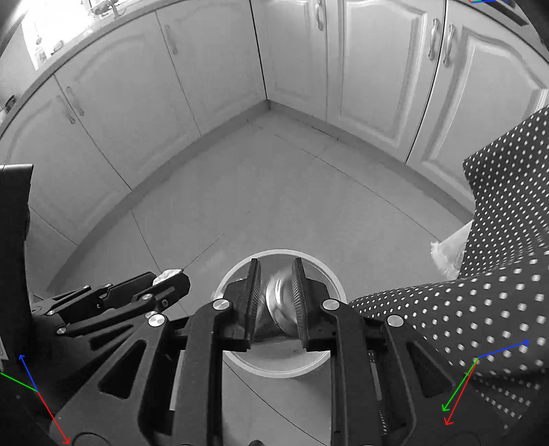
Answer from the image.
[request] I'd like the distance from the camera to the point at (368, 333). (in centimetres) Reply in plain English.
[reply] From the lens, the point at (368, 333) is about 6.4 centimetres away.
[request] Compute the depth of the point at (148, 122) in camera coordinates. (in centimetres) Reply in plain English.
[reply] In camera coordinates, the point at (148, 122) has a depth of 70.2 centimetres.
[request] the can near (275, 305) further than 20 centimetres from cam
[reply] nope
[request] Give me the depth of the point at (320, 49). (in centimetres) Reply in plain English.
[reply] The depth at the point at (320, 49) is 62.2 centimetres.
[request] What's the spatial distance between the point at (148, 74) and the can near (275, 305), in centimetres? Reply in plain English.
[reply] Measured in 3D, the distance from the point at (148, 74) to the can near (275, 305) is 88.1 centimetres.
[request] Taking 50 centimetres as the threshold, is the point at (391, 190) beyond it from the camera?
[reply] yep
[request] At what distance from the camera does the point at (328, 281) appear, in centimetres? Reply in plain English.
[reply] The point at (328, 281) sits 38.1 centimetres from the camera.
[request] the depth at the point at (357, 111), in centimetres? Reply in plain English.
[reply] The distance from the camera to the point at (357, 111) is 72.9 centimetres.
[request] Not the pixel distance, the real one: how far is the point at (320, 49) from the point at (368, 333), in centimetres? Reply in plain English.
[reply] In the real scene, the point at (320, 49) and the point at (368, 333) are separated by 87.6 centimetres, point to point.
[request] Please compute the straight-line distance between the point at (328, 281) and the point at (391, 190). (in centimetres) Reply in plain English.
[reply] A straight line from the point at (328, 281) to the point at (391, 190) would be 54.2 centimetres long.
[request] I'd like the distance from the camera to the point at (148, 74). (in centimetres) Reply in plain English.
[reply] The camera sees the point at (148, 74) at a depth of 57.2 centimetres.
